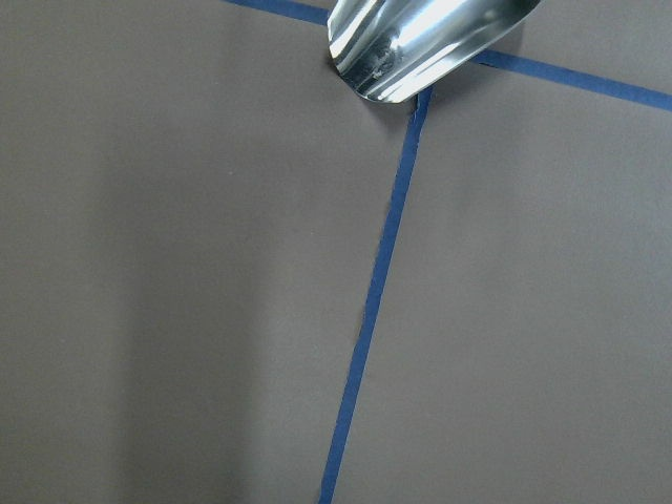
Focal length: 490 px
[request] 0.23m: is the point at (x=415, y=221) farther than that from the camera? (Y/N)
[reply] Y.
[request] does the point at (x=422, y=248) exceed 0.21m in distance from the camera
(Y/N)
[reply] Y.
[request] Tell me the distance between the camera and the point at (x=141, y=160). Measure in m.
[reply] 0.320m.
